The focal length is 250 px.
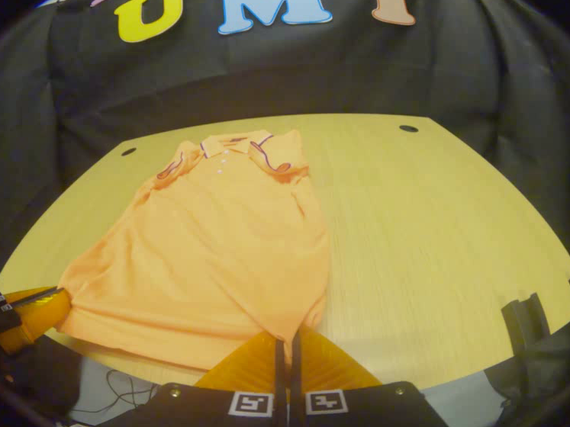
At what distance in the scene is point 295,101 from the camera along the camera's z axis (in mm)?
681

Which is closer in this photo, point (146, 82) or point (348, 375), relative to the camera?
point (348, 375)

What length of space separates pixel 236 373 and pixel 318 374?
0.036 meters

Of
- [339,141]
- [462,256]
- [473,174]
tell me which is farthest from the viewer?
[339,141]

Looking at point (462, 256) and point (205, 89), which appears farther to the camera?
point (205, 89)

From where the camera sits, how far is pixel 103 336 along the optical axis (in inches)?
6.47

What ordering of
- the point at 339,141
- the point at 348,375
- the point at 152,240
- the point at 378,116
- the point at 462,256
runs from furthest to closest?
1. the point at 378,116
2. the point at 339,141
3. the point at 152,240
4. the point at 462,256
5. the point at 348,375

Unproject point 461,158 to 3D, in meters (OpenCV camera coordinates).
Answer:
(0.386, -0.141, 0.422)

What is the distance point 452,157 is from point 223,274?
51.5 cm

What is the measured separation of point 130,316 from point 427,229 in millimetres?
380

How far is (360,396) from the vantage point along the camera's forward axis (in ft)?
0.190

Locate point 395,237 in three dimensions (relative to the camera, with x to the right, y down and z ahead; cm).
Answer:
(14.3, 3.4, 29.1)

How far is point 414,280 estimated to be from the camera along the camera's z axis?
0.780 ft

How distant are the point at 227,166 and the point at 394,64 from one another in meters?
0.622

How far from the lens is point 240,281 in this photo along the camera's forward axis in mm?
252

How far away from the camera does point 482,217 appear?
290mm

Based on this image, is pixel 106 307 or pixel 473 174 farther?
pixel 473 174

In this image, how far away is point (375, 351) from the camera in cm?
18.3

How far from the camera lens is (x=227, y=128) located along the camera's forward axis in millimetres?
675

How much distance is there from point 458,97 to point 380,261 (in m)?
0.734

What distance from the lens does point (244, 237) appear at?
0.312 m

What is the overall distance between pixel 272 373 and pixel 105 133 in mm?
1092

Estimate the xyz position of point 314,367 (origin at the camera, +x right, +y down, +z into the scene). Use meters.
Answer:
(0.013, 0.077, 0.088)
